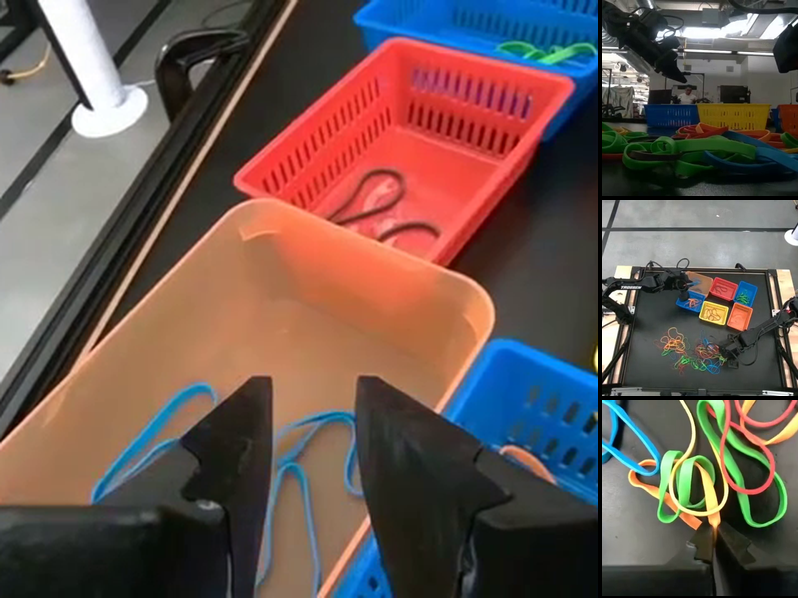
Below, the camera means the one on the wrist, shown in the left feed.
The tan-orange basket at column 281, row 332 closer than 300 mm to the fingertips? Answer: Yep.
